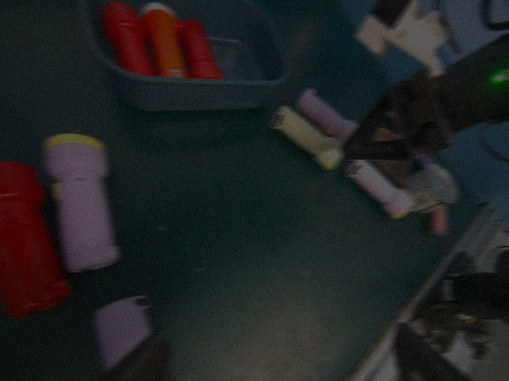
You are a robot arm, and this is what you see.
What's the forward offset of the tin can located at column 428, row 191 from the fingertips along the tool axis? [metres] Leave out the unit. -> 0.272
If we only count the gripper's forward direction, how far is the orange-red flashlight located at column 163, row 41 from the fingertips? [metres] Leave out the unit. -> 0.278
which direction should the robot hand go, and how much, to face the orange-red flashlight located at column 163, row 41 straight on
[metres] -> 0.151 left, then 0.123 up
